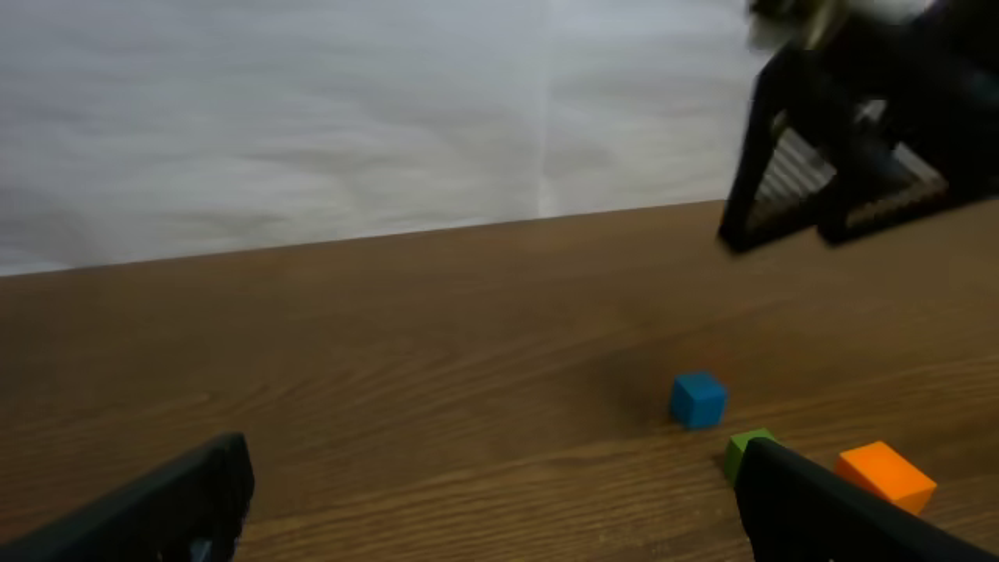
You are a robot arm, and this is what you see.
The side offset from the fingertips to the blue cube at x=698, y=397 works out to 5.1 inches right.
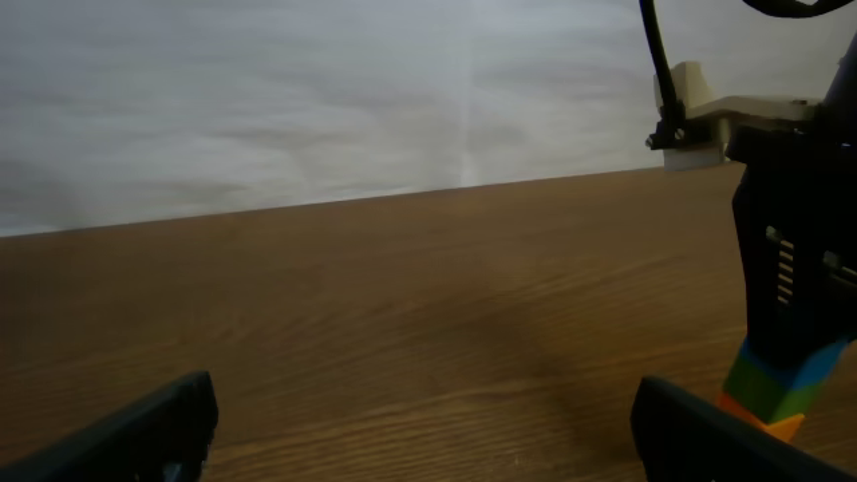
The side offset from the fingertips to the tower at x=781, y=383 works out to 6.6 inches right.
